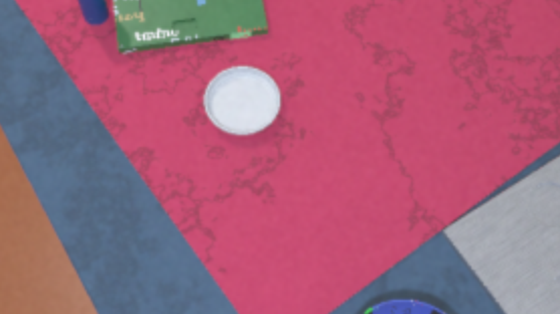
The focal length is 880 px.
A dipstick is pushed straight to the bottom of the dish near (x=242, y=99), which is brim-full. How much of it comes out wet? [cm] 0.9 centimeters.
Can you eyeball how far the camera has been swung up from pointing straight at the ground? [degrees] 24°.
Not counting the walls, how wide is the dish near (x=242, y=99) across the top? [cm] 6.3 centimeters.
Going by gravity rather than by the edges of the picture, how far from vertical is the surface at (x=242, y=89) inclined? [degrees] 89°.
